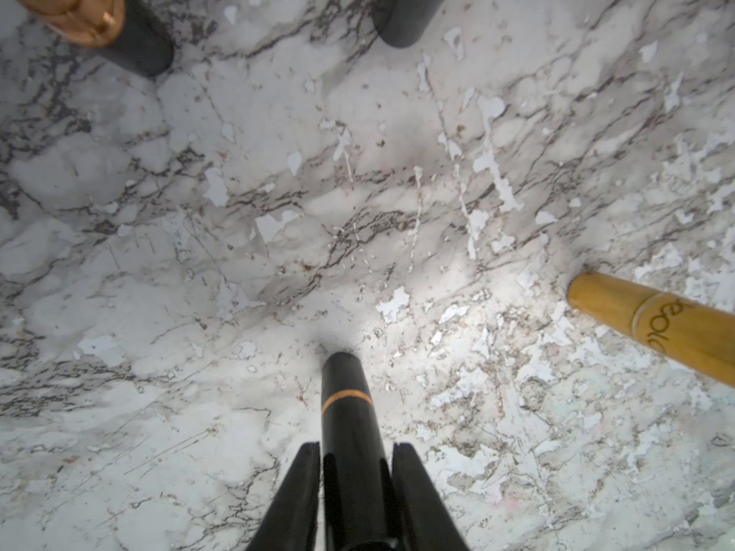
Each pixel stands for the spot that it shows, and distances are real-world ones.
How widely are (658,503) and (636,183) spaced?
7.28 inches

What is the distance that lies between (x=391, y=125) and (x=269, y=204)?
0.177 feet

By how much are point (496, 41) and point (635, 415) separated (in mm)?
186

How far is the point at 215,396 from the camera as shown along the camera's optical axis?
0.136 meters

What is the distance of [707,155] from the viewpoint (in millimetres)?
137

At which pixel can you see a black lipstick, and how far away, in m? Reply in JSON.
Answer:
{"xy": [349, 420], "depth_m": 0.105}

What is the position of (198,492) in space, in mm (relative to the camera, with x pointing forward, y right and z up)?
(149, -85, -102)

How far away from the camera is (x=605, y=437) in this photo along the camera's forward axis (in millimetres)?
173

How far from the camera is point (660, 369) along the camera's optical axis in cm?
16.5

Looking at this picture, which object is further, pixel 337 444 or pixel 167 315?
pixel 167 315

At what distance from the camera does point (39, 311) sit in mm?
117

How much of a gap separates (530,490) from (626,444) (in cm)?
5.7

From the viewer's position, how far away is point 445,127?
0.394 feet

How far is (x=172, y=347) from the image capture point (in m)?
0.128

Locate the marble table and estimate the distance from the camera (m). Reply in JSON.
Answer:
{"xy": [145, 238], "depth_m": 0.115}

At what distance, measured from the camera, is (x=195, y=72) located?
0.342ft

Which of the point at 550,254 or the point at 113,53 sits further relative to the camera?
the point at 550,254

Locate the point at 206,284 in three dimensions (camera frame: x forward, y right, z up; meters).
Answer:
(0.123, -0.066, -0.004)

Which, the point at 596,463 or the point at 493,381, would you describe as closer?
the point at 493,381
